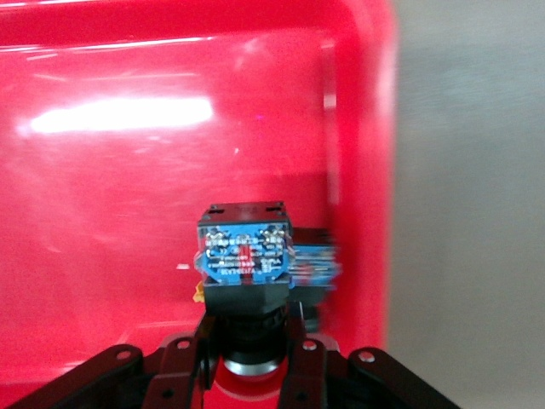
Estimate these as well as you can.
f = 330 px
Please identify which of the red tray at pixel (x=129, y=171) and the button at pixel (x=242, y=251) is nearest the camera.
That would be the button.

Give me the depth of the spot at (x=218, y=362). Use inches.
Maybe 5.6 inches.

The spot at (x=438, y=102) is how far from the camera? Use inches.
Approximately 7.2 inches.

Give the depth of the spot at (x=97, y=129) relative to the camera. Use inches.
I'd say 7.3 inches.

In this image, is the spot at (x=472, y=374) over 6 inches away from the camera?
Yep

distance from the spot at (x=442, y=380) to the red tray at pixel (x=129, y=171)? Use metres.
Looks like 0.264 metres.

